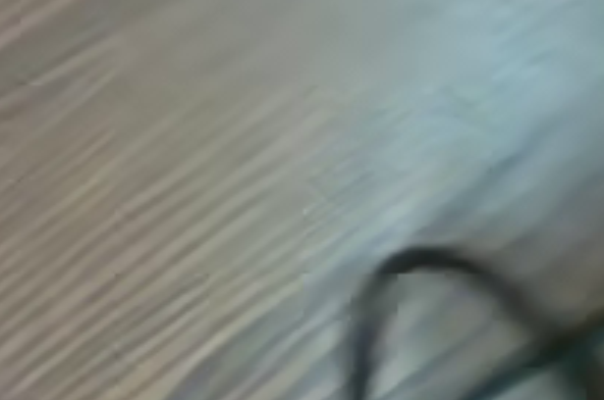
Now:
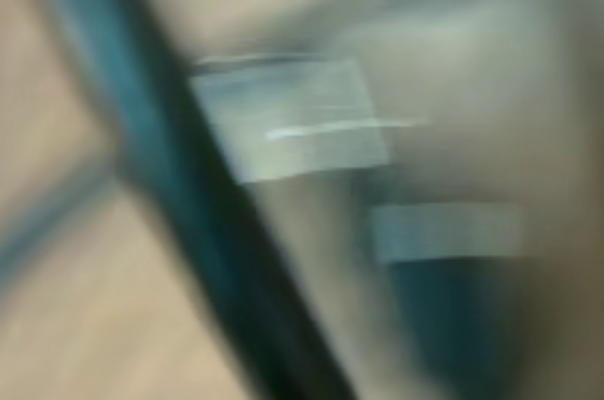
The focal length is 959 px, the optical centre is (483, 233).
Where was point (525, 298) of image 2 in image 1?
out of view
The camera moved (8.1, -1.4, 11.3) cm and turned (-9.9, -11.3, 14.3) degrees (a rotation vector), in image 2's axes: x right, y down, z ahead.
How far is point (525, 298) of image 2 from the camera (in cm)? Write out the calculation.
Same point in image 1: out of view, so can't triangulate
Estimated depth ≈ 11.1 cm
